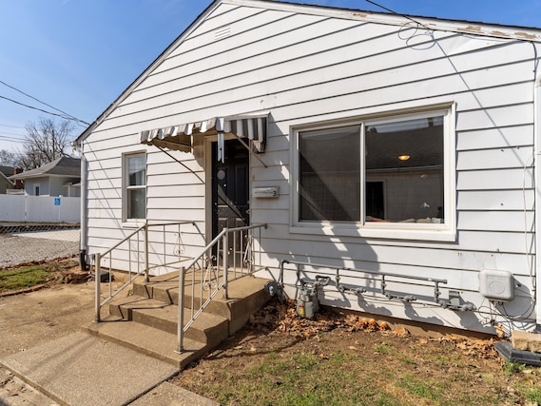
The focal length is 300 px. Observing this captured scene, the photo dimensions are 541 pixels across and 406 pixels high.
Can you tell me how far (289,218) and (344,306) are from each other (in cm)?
134

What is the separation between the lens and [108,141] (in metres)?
6.23

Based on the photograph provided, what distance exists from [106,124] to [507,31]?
672cm

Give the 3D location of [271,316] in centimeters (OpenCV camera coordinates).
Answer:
(1, 145, 380)

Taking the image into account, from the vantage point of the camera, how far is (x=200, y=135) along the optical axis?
16.2 ft

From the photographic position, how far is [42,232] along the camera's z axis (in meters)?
15.5

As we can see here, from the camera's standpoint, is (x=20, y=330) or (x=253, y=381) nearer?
(x=253, y=381)

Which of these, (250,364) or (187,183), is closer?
(250,364)

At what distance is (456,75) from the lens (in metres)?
3.27

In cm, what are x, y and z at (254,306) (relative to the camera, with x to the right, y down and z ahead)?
(-21, 132, 376)

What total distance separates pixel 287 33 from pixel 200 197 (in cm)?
283

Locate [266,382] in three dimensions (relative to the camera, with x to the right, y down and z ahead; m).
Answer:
(-0.04, 1.53, 2.52)

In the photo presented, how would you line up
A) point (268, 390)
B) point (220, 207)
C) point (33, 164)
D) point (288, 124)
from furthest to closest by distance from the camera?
point (33, 164) > point (220, 207) > point (288, 124) > point (268, 390)

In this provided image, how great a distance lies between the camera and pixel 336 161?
3929 millimetres

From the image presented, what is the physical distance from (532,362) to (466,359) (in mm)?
516

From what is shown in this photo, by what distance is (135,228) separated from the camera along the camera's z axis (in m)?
5.85

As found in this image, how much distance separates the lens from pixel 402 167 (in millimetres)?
3549

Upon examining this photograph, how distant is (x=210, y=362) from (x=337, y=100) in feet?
11.0

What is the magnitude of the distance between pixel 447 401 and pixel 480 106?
278 centimetres

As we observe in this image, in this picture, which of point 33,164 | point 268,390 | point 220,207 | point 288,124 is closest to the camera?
point 268,390

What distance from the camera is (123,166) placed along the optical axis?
6.05 meters

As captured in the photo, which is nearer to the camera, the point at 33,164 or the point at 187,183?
the point at 187,183

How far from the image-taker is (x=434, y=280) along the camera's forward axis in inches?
129
